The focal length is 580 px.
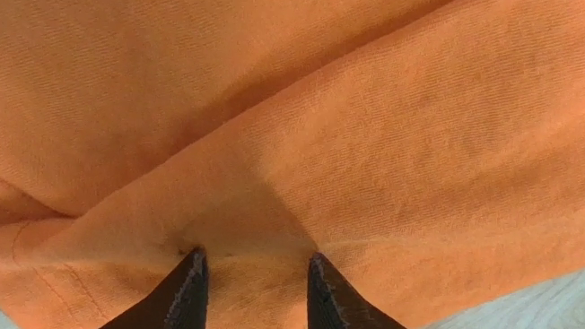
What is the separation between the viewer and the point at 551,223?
152 mm

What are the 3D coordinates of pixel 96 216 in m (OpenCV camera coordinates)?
(-0.048, 0.013, 0.138)

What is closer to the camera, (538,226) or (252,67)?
(252,67)

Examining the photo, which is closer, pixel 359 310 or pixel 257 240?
pixel 359 310

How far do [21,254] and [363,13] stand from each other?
0.324ft

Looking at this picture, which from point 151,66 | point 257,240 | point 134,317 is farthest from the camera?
point 257,240

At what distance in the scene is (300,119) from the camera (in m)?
0.128

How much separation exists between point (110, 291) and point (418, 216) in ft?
0.278

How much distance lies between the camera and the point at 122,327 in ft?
0.304

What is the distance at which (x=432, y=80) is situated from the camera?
125mm

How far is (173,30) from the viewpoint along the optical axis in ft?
0.380

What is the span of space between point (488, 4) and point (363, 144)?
3.8cm

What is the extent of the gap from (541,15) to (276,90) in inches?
2.13

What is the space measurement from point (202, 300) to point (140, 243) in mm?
29

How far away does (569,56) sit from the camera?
121mm

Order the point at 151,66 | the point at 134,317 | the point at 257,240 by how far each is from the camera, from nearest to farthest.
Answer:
the point at 134,317, the point at 151,66, the point at 257,240

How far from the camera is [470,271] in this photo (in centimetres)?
16.7

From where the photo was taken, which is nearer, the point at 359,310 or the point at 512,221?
the point at 359,310

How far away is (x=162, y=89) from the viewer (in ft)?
0.410

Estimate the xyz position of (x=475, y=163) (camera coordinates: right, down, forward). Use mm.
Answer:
(42, 0, 137)

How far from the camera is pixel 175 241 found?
0.144m

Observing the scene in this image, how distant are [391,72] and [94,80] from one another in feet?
0.204

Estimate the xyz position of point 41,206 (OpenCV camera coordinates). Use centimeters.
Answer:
(-6.3, 1.1, 14.1)
